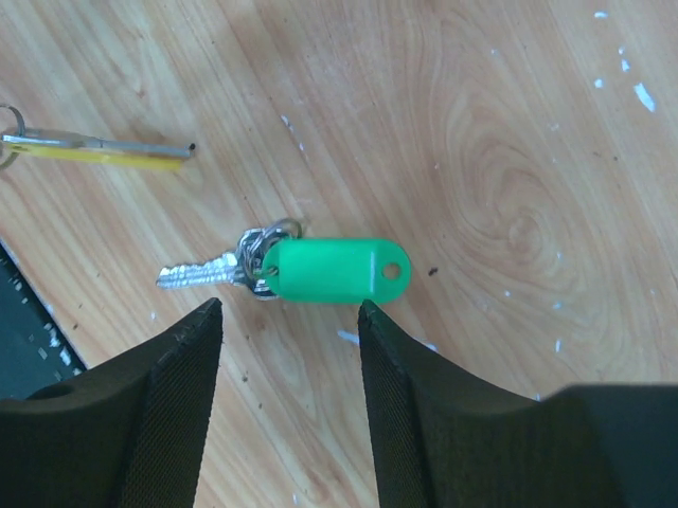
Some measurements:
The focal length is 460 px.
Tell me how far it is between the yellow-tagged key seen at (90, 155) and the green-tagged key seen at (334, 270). Approximately 94mm.
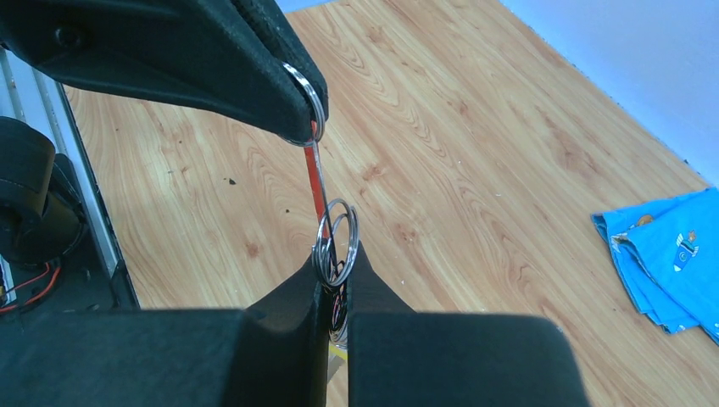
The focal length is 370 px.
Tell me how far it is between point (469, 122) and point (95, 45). Approximately 481mm.
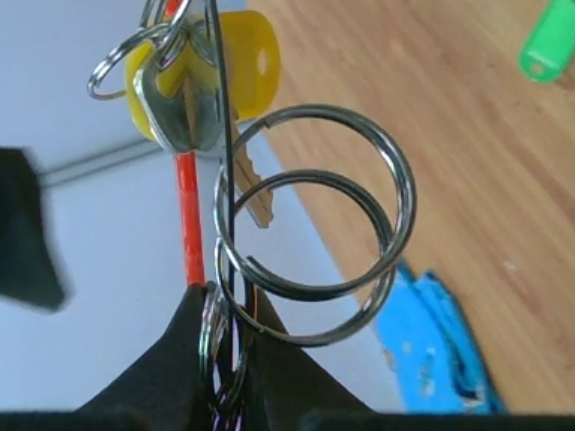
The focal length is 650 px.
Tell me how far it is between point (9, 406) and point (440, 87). Approximately 649mm.
